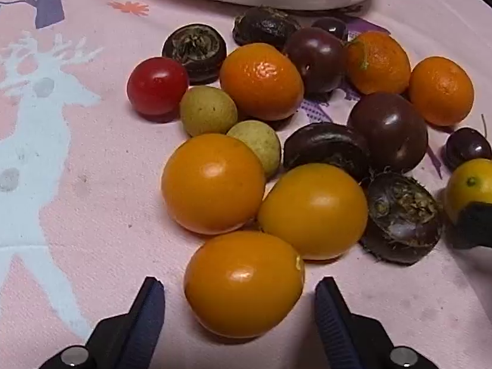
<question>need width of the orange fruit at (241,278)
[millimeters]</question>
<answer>Maybe 38 millimeters.</answer>
